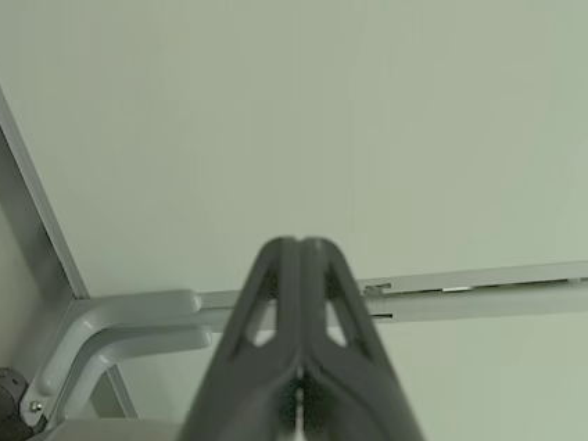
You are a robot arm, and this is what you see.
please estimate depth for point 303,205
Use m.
Estimated at 0.848m.

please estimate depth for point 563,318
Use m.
Estimated at 0.920m.

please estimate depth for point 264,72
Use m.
Estimated at 0.752m.

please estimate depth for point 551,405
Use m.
Estimated at 1.007m.

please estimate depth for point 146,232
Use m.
Estimated at 0.886m.

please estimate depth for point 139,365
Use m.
Estimated at 1.023m.

